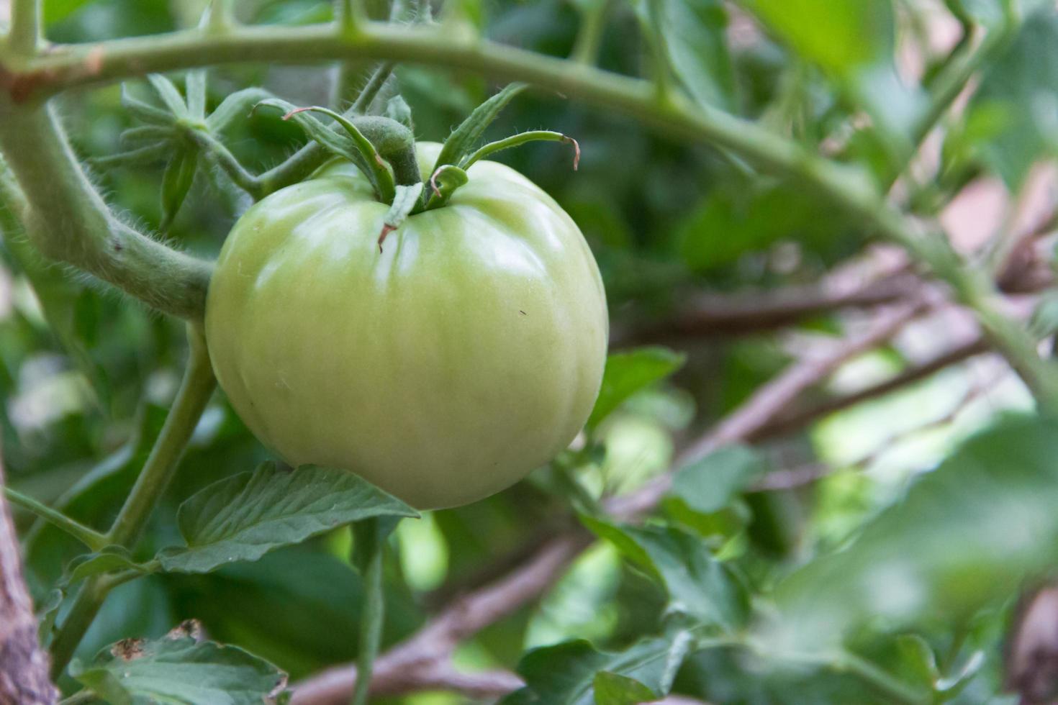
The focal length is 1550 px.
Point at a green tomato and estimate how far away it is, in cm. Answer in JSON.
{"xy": [412, 333], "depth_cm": 27.5}
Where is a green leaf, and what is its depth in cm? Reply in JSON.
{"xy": [272, 514], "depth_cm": 28.8}
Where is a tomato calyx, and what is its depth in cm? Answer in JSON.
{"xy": [400, 153], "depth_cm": 29.5}
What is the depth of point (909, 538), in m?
0.209
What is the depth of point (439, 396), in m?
0.279
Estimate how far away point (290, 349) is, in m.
0.279
